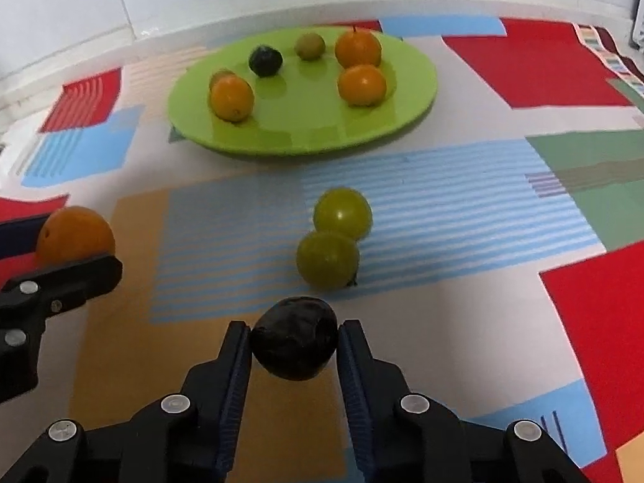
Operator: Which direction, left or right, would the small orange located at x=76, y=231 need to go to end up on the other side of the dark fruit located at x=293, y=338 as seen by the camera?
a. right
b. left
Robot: a
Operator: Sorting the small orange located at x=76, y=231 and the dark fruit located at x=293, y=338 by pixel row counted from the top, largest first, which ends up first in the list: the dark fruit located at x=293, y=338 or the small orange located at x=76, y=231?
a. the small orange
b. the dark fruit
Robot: b
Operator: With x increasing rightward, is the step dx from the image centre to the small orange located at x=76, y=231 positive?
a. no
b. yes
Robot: a
